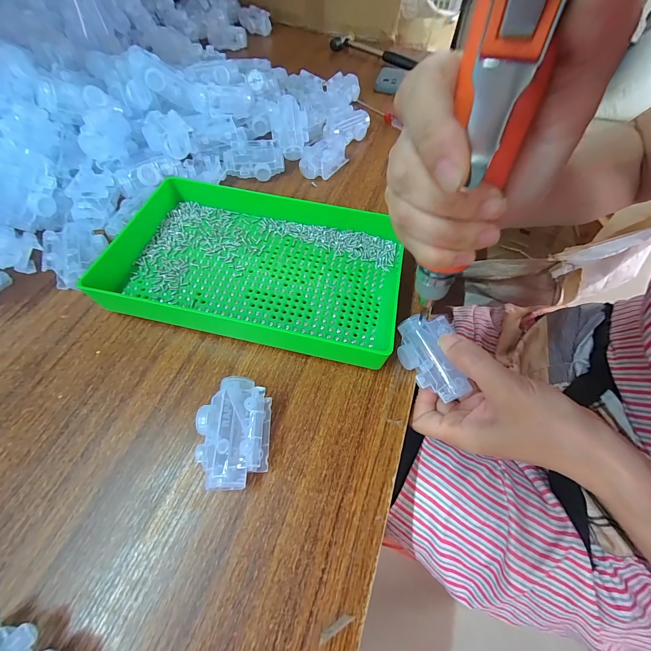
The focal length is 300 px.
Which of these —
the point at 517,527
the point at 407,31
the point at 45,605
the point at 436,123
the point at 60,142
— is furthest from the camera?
the point at 407,31

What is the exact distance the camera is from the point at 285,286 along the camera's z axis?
0.267 m

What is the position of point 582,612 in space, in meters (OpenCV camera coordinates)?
(0.202, 0.226, 0.236)

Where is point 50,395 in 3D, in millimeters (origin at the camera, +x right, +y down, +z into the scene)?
(-203, 52, 221)

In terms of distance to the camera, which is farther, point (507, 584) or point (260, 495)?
point (507, 584)

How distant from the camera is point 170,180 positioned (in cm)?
29.5

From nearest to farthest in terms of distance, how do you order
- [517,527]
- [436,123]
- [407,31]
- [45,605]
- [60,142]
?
1. [436,123]
2. [45,605]
3. [517,527]
4. [60,142]
5. [407,31]

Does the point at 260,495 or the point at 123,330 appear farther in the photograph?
the point at 123,330

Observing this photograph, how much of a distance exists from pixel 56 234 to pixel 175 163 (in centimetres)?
13.4

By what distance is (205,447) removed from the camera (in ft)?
0.632

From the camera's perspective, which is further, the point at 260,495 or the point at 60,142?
the point at 60,142

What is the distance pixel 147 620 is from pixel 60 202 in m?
0.346

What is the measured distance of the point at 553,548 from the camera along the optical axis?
0.234m

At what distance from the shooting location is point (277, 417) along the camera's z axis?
0.222 m

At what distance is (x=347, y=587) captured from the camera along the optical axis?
0.568ft

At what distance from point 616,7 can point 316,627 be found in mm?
280

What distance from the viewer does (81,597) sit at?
6.57 inches

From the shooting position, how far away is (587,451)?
6.77 inches

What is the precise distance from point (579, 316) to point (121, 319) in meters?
0.458

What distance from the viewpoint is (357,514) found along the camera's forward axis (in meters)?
0.191

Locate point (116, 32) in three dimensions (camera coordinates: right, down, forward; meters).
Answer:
(-0.329, -0.462, 0.472)

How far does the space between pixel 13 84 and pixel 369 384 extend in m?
0.426

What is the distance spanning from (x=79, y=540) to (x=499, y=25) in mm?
311
